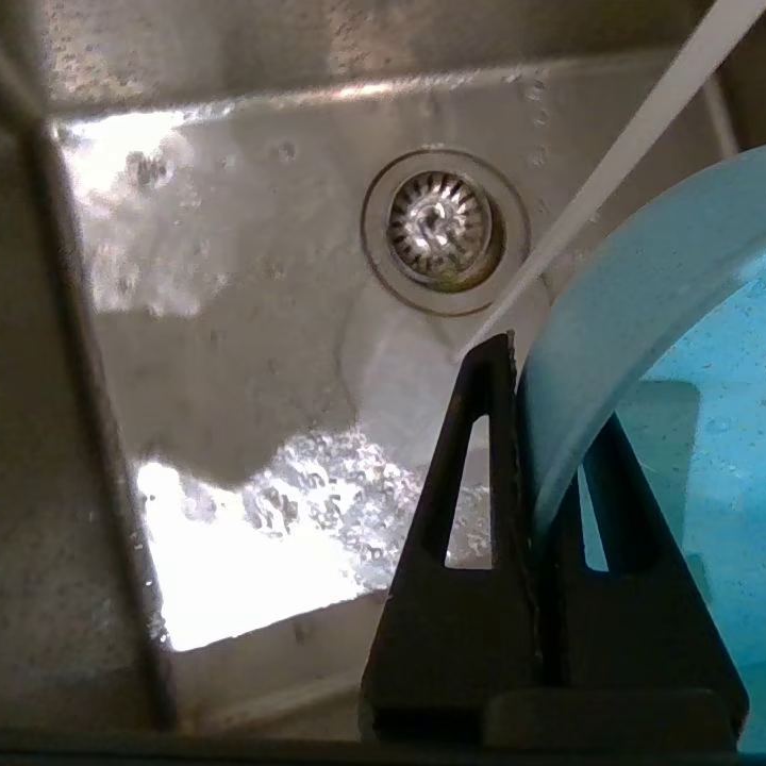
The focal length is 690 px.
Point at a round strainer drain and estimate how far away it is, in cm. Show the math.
Position in the image: (446, 230)
Edges: (394, 293), (487, 168)
Size in pixels = sqrt((487 - 394)^2 + (293 - 168)^2) = 156 px
Physical size: about 10.9 cm
Distance from the camera = focal length * physical size / size in pixels = 690 * 10.9 / 156 = 48.2 cm
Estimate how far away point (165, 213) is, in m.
0.421
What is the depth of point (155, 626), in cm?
39.7
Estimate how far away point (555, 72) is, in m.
0.488
